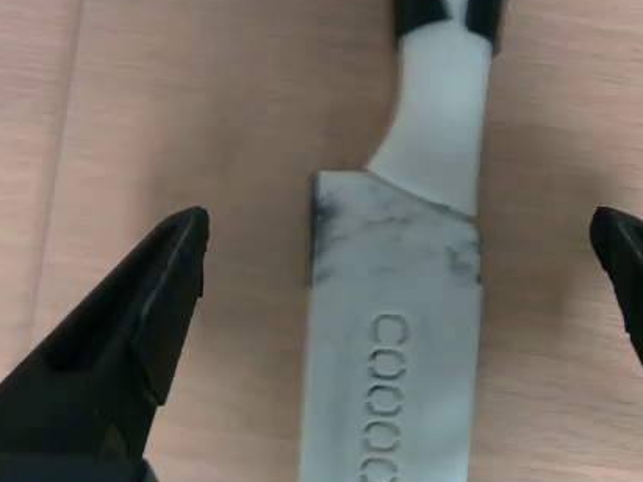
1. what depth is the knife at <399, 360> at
5.3 in
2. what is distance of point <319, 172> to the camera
5.6 in
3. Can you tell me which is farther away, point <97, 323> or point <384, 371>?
Point <384, 371>
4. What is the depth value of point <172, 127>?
6.1 in
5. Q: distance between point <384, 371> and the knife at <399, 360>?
0.2 in
